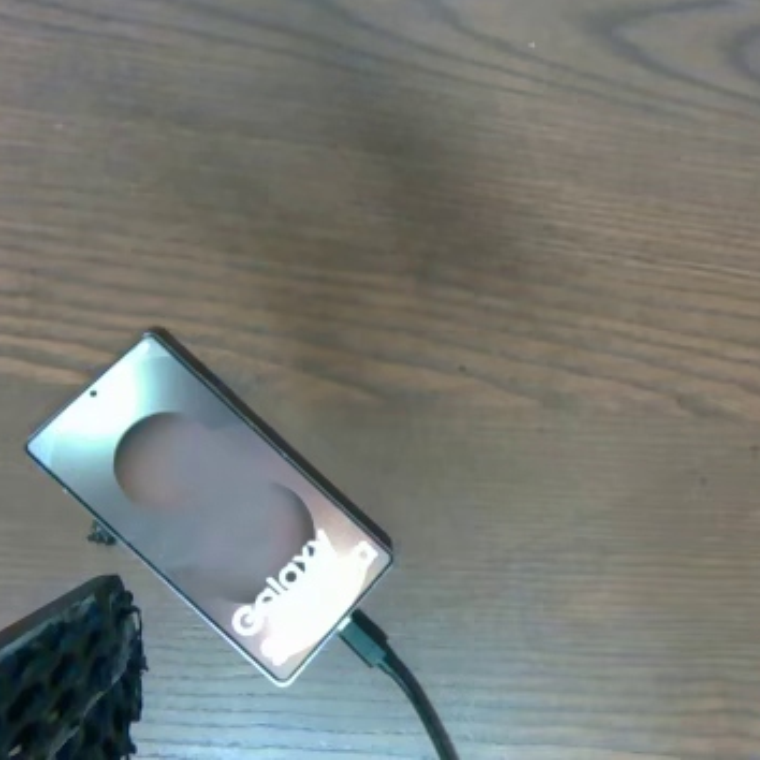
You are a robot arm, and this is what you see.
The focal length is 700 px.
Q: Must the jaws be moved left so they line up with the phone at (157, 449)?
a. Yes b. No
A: a
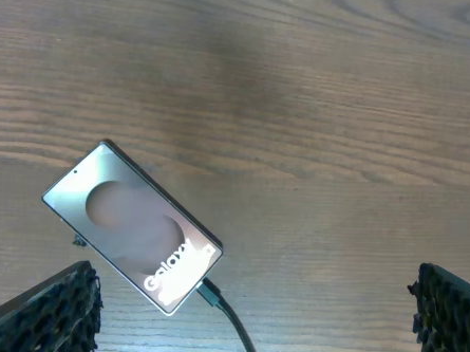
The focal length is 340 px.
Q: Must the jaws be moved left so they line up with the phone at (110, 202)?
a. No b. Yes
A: b
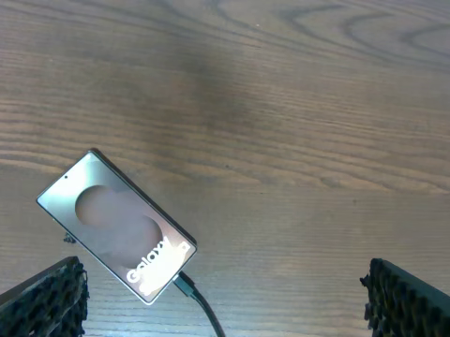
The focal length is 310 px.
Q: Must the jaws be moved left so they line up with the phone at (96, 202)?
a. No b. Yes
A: b
